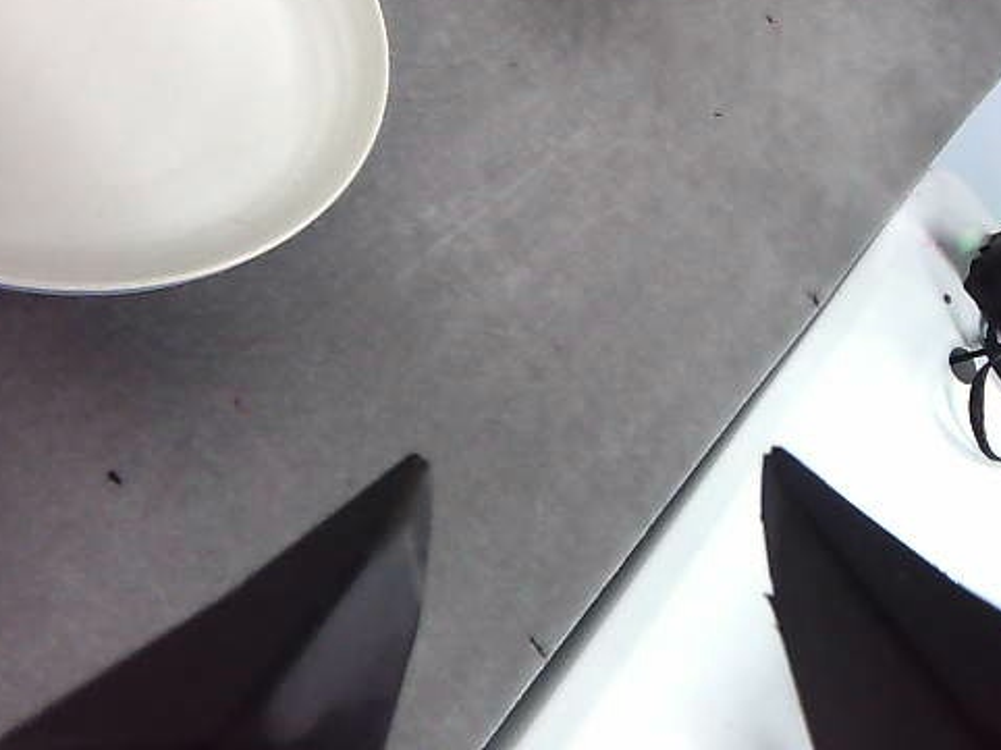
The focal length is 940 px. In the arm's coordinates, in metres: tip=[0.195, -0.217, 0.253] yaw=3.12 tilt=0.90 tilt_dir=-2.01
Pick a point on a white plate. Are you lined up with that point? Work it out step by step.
White plate: at (156, 63)
Going straight down, the gripper lands at: (284, 612)
Gap right in the image: about -0.073 m
Gap up in the image: about 0.175 m
Image right, in the arm's axes = (cos(yaw), sin(yaw)) = (cos(3.12), sin(3.12)) = (-1.000, 0.022)
Image up, in the arm's axes = (-sin(yaw), cos(yaw)) = (-0.022, -1.000)
Move = gap right * image right + gap up * image up = -0.073 * (-1.000, 0.022) + 0.175 * (-0.022, -1.000) = (0.069, -0.177) m
Target = tip + move = (0.195, -0.217) + (0.069, -0.177) = (0.264, -0.394) m
Distance to move = sqrt(0.069^2 + (-0.177)^2) = 0.190 m
Lined up (within 0.02 m)? 0.190 >= 0.02, so no
